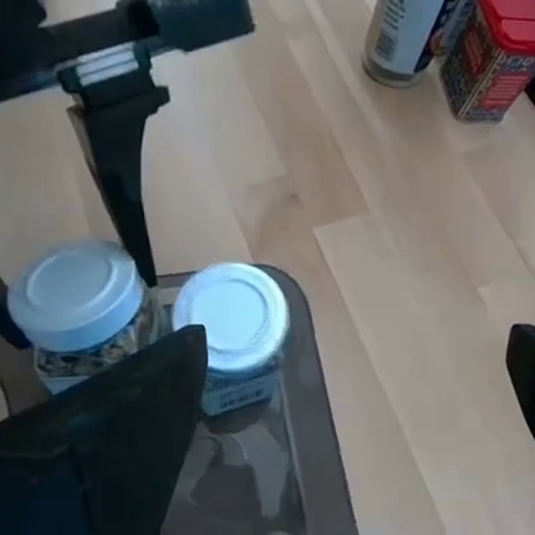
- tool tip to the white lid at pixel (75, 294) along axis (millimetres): 62
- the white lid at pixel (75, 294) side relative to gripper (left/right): left
